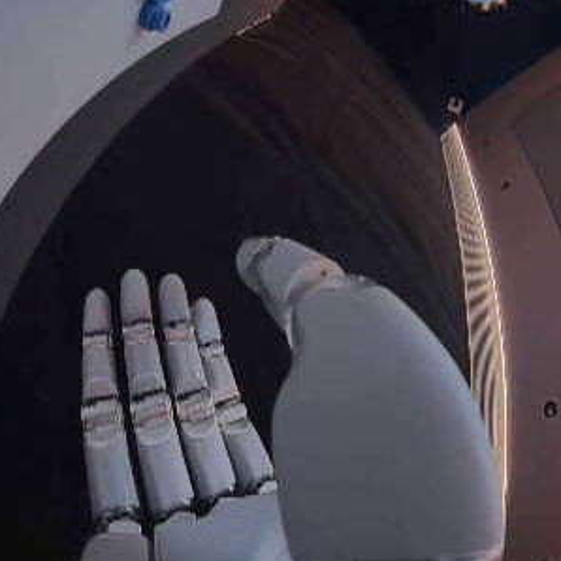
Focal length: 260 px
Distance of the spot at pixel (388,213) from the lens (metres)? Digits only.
1.150
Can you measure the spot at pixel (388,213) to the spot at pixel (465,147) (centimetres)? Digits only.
182.6
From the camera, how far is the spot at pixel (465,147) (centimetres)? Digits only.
207.8
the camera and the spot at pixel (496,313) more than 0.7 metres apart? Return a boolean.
true
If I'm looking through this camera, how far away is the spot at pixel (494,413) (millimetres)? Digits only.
1091
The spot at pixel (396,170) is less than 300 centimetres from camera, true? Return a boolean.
true
